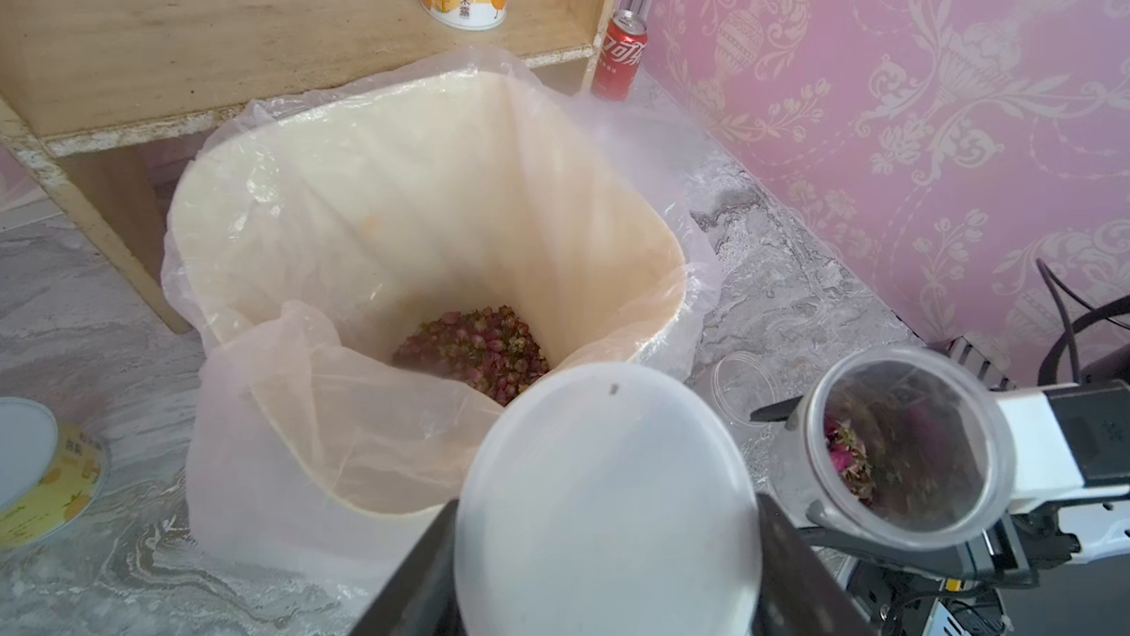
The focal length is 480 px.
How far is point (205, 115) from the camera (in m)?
0.30
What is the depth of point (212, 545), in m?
0.16
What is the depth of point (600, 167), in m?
0.30
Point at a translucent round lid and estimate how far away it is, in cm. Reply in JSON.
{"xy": [607, 521], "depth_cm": 8.2}
